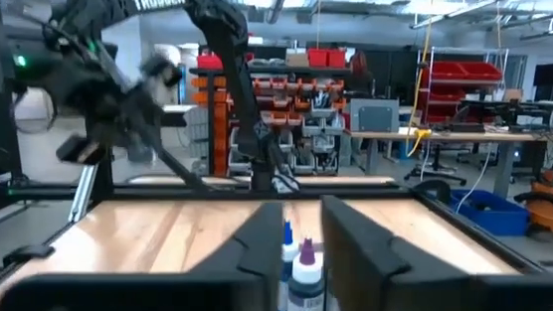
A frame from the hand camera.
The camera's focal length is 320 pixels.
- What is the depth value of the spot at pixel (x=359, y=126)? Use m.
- about 2.297 meters
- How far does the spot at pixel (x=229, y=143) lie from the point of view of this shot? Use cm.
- about 247.5 centimeters
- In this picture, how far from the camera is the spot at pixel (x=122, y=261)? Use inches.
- about 18.7 inches
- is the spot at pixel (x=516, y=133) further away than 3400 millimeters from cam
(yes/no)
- no
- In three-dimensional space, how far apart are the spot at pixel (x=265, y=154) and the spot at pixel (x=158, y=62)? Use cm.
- about 37.4 centimeters
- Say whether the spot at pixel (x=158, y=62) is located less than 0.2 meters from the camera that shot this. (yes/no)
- no
